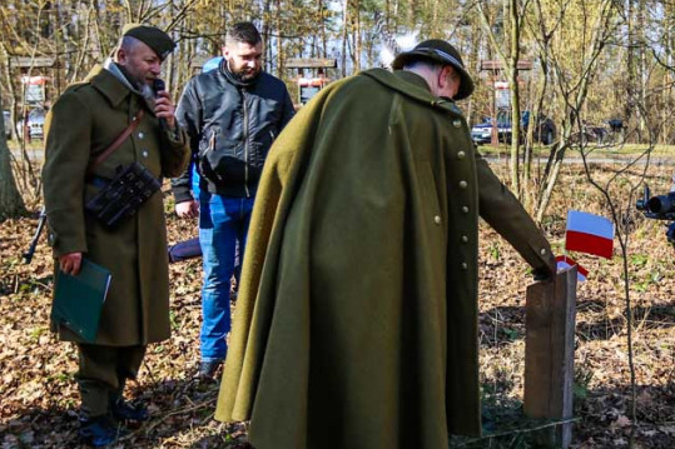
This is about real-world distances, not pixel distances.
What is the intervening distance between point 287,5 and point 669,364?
13.4 meters

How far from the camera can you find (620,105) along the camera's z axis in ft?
34.2

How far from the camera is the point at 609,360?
17.5ft

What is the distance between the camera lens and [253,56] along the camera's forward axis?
4.96 meters

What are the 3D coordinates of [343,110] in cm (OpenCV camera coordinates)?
(3, -46, 290)

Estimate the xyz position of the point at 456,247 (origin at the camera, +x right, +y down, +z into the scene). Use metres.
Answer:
(0.51, 0.10, 3.08)

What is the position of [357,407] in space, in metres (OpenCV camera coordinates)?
(0.08, 0.71, 2.85)

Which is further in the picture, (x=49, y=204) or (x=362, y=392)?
(x=49, y=204)

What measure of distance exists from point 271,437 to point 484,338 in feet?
10.4

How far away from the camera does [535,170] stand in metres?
10.7

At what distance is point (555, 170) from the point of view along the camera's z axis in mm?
8291

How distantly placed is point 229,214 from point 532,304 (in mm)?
2328

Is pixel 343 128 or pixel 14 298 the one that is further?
pixel 14 298

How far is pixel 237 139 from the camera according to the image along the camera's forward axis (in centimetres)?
500

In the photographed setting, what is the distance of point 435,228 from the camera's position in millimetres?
2942

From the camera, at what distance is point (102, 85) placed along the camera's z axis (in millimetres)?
4218

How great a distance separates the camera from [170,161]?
4694 mm

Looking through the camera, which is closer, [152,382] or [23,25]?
[152,382]

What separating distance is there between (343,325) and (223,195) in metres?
2.40

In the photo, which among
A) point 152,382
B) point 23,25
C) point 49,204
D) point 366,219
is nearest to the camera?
point 366,219

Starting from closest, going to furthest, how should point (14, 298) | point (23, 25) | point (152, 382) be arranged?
point (152, 382) → point (14, 298) → point (23, 25)

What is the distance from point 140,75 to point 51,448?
7.43 feet

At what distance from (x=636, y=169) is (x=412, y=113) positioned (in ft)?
34.5
